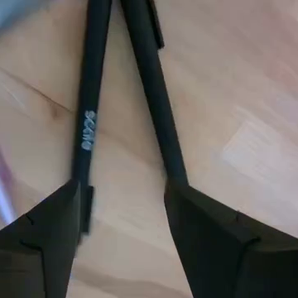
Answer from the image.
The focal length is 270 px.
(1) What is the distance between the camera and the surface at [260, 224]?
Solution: 76 millimetres
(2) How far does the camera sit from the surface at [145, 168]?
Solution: 143 millimetres
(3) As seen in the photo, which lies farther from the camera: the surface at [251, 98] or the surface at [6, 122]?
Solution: The surface at [251, 98]
